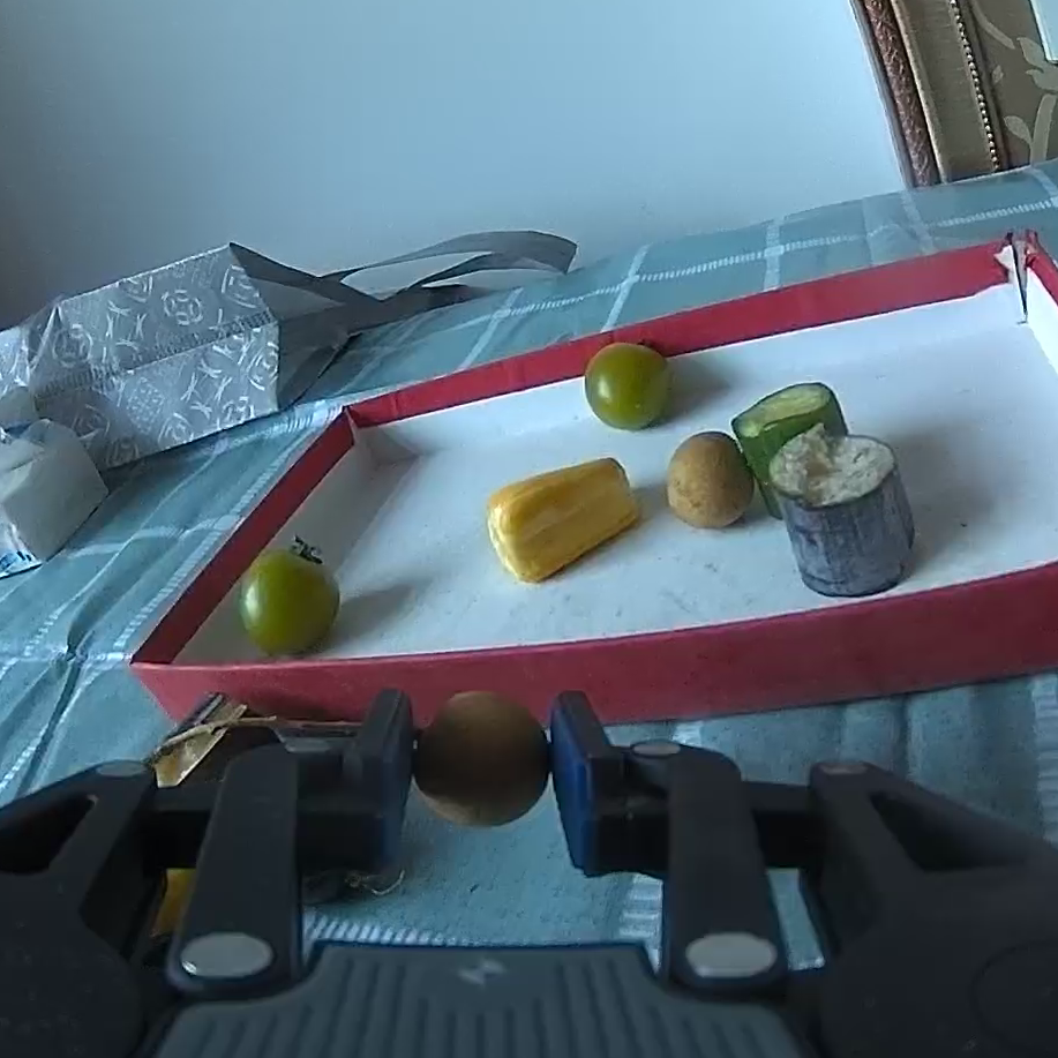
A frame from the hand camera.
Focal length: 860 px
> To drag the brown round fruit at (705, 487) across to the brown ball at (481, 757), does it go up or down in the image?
down
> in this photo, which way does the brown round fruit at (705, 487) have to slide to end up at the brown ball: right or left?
left
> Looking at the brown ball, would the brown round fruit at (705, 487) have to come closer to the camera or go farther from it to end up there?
closer
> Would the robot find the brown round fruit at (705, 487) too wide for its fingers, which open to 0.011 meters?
yes
